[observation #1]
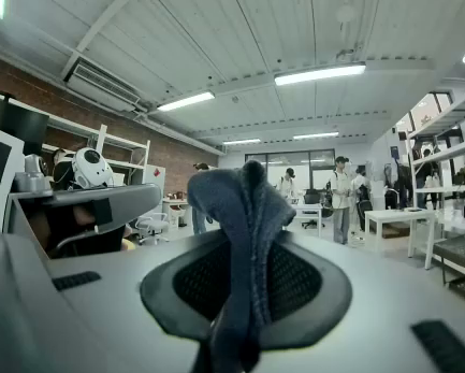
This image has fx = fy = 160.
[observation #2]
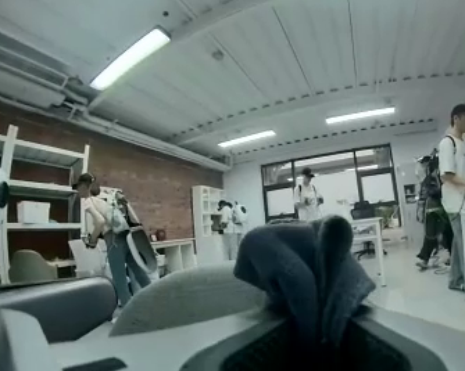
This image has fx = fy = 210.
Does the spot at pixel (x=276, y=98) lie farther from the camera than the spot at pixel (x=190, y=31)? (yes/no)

yes

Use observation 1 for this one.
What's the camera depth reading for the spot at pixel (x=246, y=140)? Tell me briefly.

Estimated at 15.6ft.

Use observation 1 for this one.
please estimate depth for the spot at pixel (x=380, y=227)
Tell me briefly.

It's 4.9ft away.

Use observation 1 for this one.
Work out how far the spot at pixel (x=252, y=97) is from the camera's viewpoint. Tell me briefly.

The depth is 9.4ft.

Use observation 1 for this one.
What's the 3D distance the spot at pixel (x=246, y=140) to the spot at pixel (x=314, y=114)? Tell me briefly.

Estimated: 7.0ft.

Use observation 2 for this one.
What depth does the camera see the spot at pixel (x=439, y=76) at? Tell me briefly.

That's 6.6ft.

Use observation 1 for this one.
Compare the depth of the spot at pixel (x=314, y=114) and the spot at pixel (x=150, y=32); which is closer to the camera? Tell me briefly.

Pretty sure it's the spot at pixel (x=150, y=32).

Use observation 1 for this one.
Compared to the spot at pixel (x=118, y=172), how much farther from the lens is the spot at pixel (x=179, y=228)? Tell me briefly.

Approximately 3.7ft.

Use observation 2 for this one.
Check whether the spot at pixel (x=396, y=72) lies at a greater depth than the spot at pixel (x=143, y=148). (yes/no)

no

